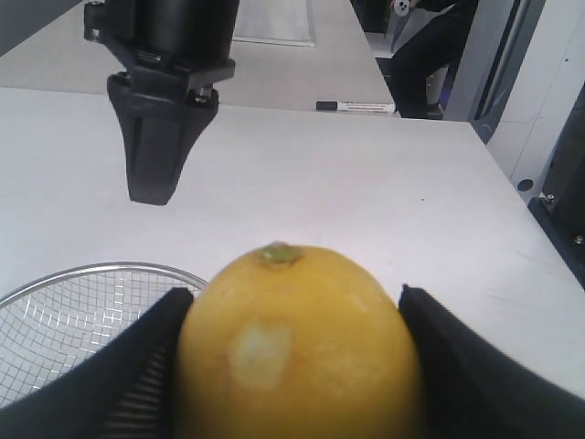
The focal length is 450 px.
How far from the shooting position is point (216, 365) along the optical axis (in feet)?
0.271

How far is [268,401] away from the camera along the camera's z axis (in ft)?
0.252

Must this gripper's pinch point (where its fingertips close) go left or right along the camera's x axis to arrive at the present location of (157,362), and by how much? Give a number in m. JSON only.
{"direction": "left", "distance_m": 0.028}

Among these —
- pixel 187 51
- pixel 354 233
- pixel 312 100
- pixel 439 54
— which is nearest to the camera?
pixel 187 51

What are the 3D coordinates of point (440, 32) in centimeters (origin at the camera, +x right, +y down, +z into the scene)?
(56.9, -63.8, 173.8)

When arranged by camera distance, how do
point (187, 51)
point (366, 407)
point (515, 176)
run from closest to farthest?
point (366, 407) → point (187, 51) → point (515, 176)

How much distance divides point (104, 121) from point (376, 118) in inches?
16.14

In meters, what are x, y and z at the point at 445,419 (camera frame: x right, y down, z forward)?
(0.030, 0.042, 0.087)

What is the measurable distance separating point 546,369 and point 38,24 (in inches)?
43.69

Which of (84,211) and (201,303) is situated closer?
(201,303)

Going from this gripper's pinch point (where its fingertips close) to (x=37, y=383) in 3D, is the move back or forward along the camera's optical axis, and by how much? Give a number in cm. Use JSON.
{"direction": "forward", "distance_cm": 19.1}

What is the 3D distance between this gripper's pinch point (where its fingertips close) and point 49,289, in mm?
262

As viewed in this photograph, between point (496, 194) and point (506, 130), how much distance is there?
0.717 m

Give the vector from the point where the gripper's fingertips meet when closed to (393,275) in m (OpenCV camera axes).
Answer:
(0.098, 0.043, 0.319)

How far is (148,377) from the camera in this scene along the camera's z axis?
0.083 metres

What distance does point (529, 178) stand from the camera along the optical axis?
50.16 inches

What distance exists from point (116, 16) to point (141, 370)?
174 millimetres

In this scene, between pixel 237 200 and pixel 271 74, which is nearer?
pixel 237 200

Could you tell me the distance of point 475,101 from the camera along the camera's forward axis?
1.222m

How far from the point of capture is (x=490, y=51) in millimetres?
1153

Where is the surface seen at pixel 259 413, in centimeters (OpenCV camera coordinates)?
(-0.5, 3.6, 7.7)

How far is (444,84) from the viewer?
2.140 metres

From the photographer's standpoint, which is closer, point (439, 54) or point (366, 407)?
point (366, 407)

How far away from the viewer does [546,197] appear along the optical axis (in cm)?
53.6

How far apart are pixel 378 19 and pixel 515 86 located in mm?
1619

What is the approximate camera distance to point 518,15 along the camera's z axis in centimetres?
106.0

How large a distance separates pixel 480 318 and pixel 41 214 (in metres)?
0.448
